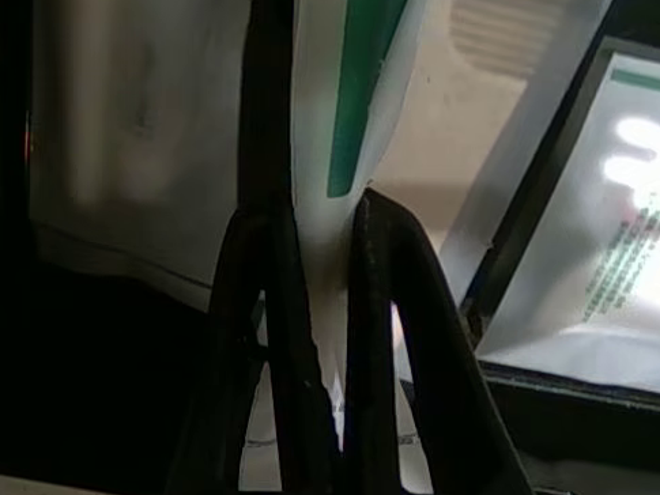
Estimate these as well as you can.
The camera sees the point at x=632, y=333 at a depth of 18 cm.
Relative to the camera, the point at x=221, y=166 sits at a depth of 17 cm.
Out of the point at x=588, y=355 and the point at x=583, y=132, closest to the camera is the point at x=583, y=132.
From the lens, the point at x=531, y=180 is about 16 cm away.
